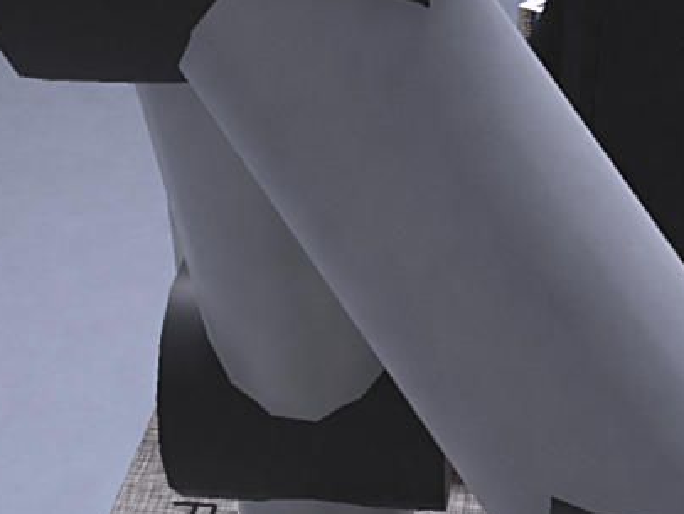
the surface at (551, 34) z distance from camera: 70 cm.
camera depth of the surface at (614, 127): 47 cm.
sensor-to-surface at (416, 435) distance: 46 cm.
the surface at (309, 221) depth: 31 cm.
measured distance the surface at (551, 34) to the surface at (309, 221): 43 cm.
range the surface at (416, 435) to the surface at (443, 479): 2 cm.
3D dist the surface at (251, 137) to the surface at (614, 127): 20 cm.
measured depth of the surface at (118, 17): 31 cm.
